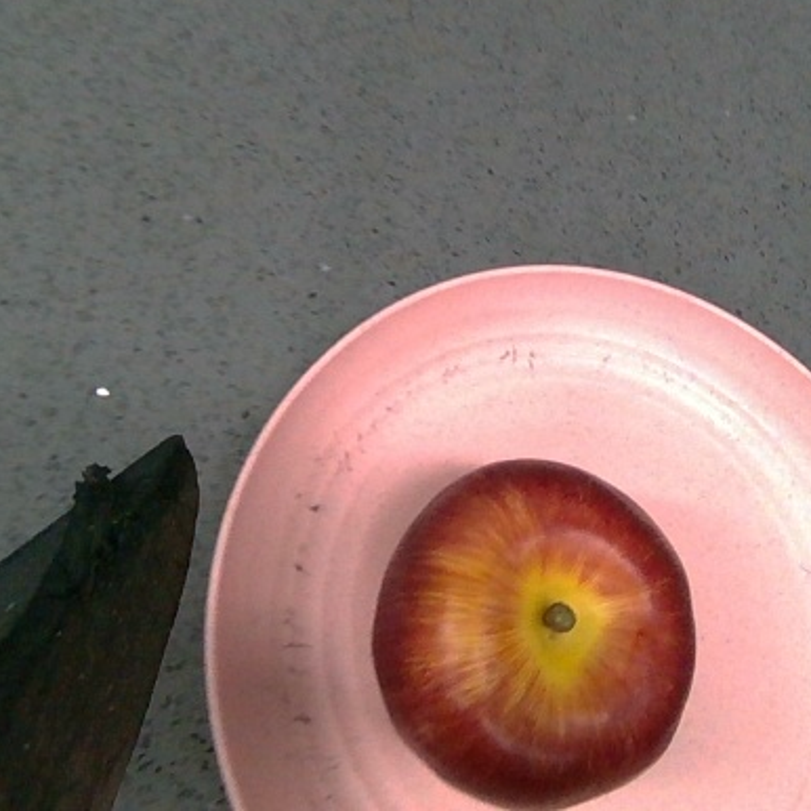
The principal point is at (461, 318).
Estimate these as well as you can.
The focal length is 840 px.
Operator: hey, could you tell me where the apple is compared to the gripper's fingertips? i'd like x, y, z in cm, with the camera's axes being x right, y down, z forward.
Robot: (0.6, 4.9, 8.3)
